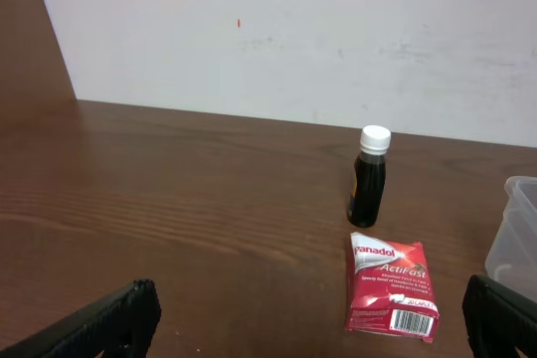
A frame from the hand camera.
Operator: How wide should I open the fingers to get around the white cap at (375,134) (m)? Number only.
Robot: 0.028
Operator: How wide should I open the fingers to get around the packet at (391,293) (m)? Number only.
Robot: 0.068
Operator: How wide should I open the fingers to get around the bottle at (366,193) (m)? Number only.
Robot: 0.031
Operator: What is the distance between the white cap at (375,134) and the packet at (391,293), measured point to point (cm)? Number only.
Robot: 15.0
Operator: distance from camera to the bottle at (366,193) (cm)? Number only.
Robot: 34.5
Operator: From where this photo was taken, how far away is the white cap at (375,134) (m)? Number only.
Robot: 0.319
